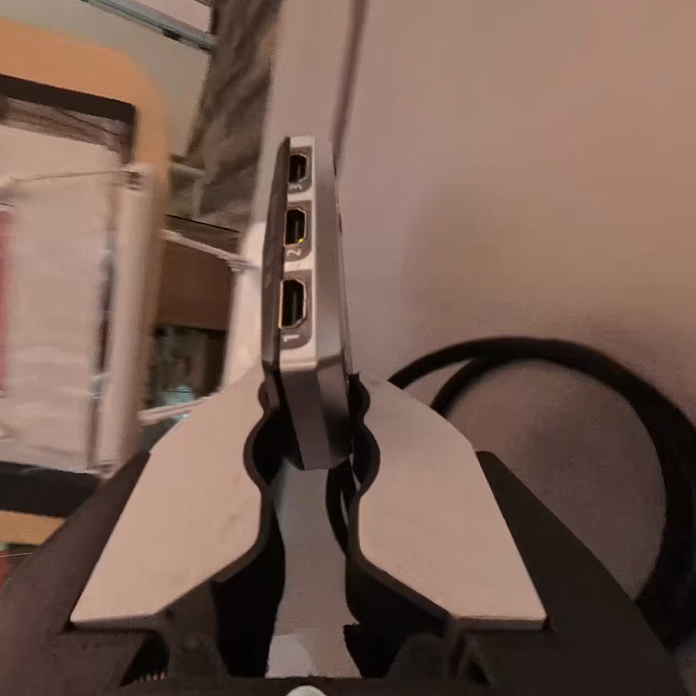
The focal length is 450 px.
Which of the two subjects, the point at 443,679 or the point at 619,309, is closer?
the point at 443,679

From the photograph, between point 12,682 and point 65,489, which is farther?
point 65,489

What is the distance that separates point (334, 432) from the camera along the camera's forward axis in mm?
100

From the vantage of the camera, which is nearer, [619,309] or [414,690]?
[414,690]

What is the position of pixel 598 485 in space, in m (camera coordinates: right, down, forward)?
(0.091, 0.052, 0.163)

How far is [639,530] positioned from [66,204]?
0.346m

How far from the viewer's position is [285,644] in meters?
0.306

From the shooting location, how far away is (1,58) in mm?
279

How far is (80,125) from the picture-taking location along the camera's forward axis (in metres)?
0.288

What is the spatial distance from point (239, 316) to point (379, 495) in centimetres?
42.6

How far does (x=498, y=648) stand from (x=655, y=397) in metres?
0.127

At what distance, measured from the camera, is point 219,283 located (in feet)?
8.935

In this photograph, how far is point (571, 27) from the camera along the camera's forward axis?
20.7 cm

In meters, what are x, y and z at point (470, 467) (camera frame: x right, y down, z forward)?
(0.024, 0.025, 0.089)

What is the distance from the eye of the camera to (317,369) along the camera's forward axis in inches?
3.49

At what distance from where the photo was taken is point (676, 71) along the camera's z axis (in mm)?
170

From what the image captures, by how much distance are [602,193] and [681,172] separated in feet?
0.082
